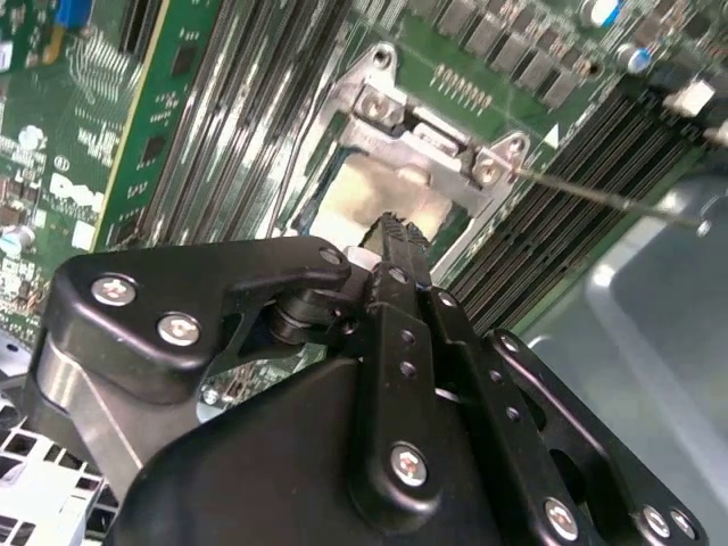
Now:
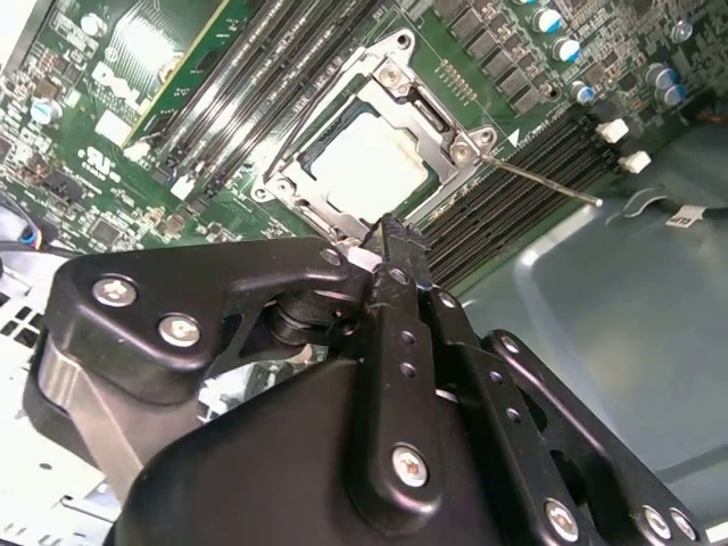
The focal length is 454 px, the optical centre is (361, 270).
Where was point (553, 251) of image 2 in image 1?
[634, 261]
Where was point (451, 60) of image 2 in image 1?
[448, 64]
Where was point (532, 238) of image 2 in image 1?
[603, 249]
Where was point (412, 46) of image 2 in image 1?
[394, 61]
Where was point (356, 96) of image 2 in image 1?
[339, 141]
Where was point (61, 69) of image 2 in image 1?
[18, 192]
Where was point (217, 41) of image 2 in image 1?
[157, 125]
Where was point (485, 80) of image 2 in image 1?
[497, 77]
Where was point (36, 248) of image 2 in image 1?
hidden
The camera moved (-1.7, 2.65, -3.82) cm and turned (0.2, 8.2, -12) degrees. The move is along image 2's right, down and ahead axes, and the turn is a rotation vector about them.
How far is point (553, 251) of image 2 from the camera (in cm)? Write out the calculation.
In image 1: (634, 261)
Lens distortion: small
With the camera's turn undone = (634, 261) rotated by (-0.2, -8.2, 12) degrees = (549, 310)
Parallax in y = 310 - 251 = 59 px
Pixels from centre = 310 - 270 = 40 px
Depth = (focal length * move down - pixels from centre * move ahead) / parallax = (454 * 2.65 - 40 * (-3.82)) / 59 = (1203.1 - (-152.8)) / 59 = 1355.9 / 59 = 23.0 cm
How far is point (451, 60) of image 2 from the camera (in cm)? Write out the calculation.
In image 1: (448, 64)
Lens distortion: small
With the camera's turn undone = (448, 64) rotated by (-0.2, -8.2, 12) degrees = (422, 86)
Parallax in x = 422 - 451 = -29 px
Pixels from centre = 422 - 361 = 61 px
Depth = (focal length * move right - pixels from centre * move ahead) / parallax = (454 * (-1.7) - 61 * (-3.82)) / (-29) = (-771.8 - (-233.02)) / (-29) = -538.78 / (-29) = 18.6 cm
